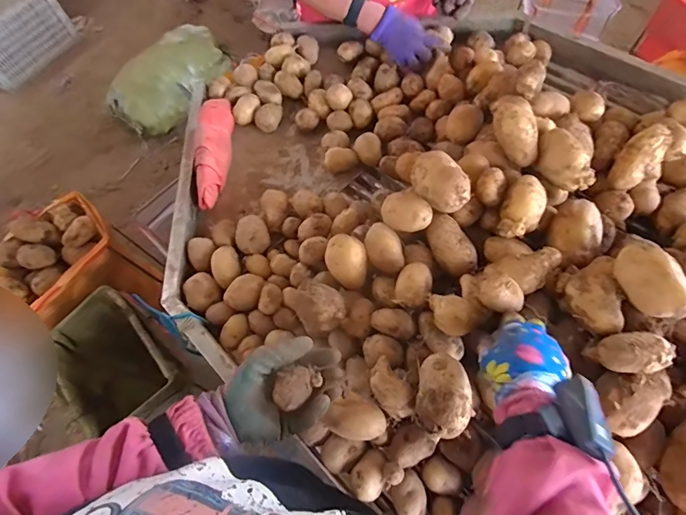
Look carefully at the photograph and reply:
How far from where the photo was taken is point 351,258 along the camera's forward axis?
65.3cm

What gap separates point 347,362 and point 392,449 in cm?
14.0

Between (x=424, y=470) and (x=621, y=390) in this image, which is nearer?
(x=621, y=390)

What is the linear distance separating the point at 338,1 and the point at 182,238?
0.647m

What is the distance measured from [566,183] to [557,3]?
50.71 inches

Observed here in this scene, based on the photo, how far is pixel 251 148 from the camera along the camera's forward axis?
3.093 ft

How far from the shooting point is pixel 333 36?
1.037 meters

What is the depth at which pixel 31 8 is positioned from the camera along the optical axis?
85.82 inches

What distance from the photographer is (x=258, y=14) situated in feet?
7.977

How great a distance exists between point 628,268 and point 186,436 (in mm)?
557

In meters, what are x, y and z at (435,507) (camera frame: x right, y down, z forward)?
(0.123, 0.331, 0.546)

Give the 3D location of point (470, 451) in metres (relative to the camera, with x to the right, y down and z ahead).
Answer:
(0.167, 0.255, 0.542)

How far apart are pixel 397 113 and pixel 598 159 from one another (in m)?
0.387

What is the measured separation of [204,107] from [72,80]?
1.995 metres

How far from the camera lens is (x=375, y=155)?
840 millimetres

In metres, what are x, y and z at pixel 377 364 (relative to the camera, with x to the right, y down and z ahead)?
(0.048, 0.151, 0.581)

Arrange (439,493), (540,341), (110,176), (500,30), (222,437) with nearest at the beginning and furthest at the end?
(222,437) < (540,341) < (439,493) < (500,30) < (110,176)

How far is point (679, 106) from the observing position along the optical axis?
744 mm

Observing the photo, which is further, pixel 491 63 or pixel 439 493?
pixel 491 63

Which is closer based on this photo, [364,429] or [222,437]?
[222,437]

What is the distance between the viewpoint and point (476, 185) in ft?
2.216

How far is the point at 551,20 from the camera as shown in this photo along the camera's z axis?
1.381 metres

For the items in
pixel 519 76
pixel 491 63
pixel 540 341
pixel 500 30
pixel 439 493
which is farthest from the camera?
pixel 500 30
